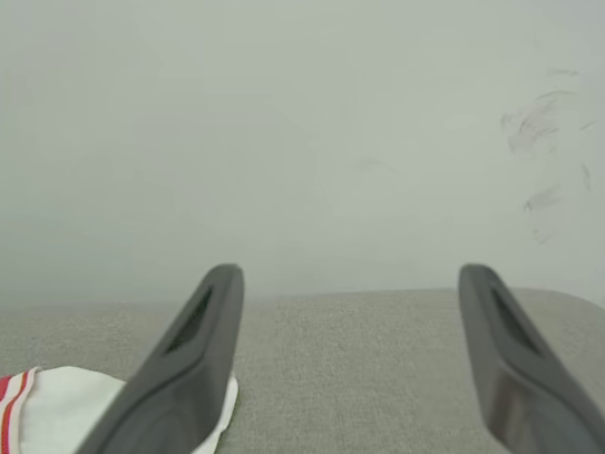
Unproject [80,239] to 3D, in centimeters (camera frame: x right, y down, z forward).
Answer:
(-23.6, 1.4, 59.8)

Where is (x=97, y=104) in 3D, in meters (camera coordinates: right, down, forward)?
(-0.199, -0.120, 0.552)

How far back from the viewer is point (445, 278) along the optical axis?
25.28 inches

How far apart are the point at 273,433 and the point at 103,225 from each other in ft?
1.24

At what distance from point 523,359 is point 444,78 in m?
0.53

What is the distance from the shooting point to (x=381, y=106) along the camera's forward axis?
57.0 cm

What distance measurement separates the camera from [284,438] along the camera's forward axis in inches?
11.36

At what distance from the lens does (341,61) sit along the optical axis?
55.3cm

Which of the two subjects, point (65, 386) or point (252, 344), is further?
point (252, 344)

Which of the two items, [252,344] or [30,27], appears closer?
[252,344]

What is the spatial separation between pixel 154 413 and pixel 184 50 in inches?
20.14

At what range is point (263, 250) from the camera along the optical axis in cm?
61.7

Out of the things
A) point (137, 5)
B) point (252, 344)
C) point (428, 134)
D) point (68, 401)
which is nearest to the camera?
point (68, 401)

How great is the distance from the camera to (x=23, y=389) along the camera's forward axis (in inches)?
12.40

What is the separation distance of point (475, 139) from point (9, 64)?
18.60 inches

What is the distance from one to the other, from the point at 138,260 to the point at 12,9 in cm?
26.7

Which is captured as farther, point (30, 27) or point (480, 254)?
point (480, 254)

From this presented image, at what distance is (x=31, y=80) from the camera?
542 millimetres

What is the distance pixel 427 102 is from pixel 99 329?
38.7 centimetres

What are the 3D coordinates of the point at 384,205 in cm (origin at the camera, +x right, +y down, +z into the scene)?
(9.4, -2.4, 60.8)

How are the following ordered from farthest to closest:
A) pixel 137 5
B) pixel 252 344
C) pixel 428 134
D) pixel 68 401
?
pixel 428 134, pixel 137 5, pixel 252 344, pixel 68 401

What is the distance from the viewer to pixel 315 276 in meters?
0.63

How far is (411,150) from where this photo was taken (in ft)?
1.93
